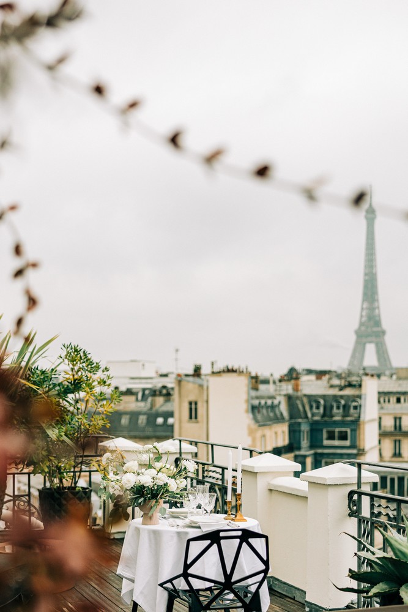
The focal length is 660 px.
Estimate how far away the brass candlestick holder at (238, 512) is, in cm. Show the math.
Opposite edges: (236, 493), (242, 522)
Physical span ≈ 18.5 cm
Span in pixels = √((242 - 236)² + (522 - 493)²) = 30 px
Distance from the camera = focal length × physical span / span in pixels = 660 × 18.5 / 30 = 407.0 cm
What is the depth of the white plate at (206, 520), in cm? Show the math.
Opposite edges: (189, 522), (223, 518)
Physical span ≈ 21.2 cm
Span in pixels = √((223 - 189)² + (522 - 518)²) = 34 px
Distance from the camera = focal length × physical span / span in pixels = 660 × 21.2 / 34 = 411.5 cm
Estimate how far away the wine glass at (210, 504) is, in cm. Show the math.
Opposite edges: (211, 492), (208, 513)
Physical span ≈ 13.5 cm
Span in pixels = √((211 - 208)² + (513 - 492)²) = 21 px
Distance from the camera = focal length × physical span / span in pixels = 660 × 13.5 / 21 = 424.3 cm
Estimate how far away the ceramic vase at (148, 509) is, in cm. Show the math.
Opposite edges: (150, 500), (150, 525)
Physical span ≈ 15.5 cm
Span in pixels = 525 - 500 = 25 px
Distance from the camera = focal length × physical span / span in pixels = 660 × 15.5 / 25 = 409.2 cm
